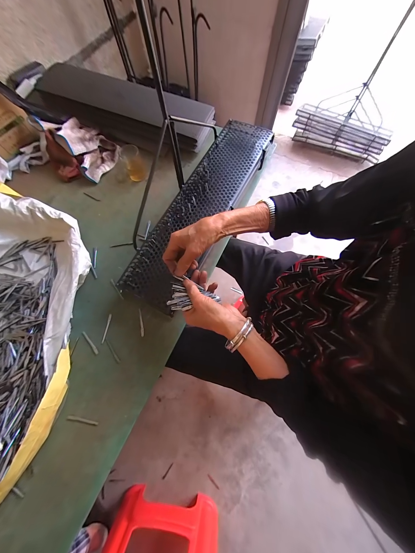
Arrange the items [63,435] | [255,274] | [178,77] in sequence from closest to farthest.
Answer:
[63,435] < [255,274] < [178,77]

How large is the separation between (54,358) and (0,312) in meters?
0.21

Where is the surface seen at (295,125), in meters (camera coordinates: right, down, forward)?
(0.633, -1.088, 1.365)

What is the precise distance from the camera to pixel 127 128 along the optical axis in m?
0.64

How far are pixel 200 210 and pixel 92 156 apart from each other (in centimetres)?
43.1

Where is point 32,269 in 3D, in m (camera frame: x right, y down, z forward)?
(-0.477, -0.019, 0.519)

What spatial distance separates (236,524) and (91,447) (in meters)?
0.85

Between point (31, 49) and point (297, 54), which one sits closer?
point (31, 49)

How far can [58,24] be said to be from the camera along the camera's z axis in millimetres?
825

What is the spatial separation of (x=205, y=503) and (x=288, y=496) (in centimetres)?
38.8

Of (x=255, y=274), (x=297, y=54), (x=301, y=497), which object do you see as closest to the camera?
(x=255, y=274)

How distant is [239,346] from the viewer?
0.30 metres

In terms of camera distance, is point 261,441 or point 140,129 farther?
point 261,441

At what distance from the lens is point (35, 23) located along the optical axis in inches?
29.35

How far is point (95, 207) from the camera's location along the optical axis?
580 mm

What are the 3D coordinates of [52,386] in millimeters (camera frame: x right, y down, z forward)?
(-317, 225, 389)

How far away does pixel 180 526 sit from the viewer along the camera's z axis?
66.8cm

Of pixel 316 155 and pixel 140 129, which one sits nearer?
pixel 140 129

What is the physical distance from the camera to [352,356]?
21.3 cm

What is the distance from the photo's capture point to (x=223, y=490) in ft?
2.65

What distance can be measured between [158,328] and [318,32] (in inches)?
91.39

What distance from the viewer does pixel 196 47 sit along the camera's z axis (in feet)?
2.95

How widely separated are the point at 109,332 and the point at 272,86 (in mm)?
1345
